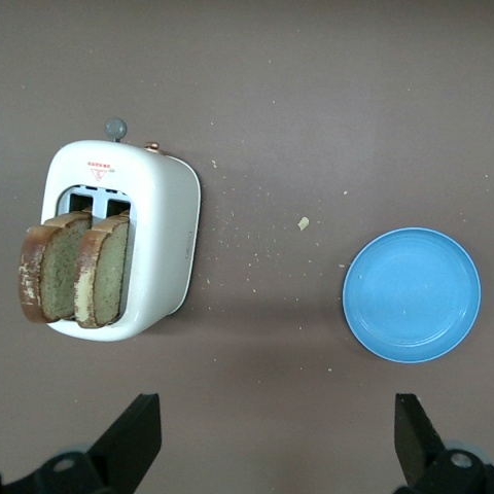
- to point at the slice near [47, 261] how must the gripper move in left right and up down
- You'd go 230 millimetres to the left and 34 millimetres up.
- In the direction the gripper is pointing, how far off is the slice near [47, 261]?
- Roughly 210 millimetres.
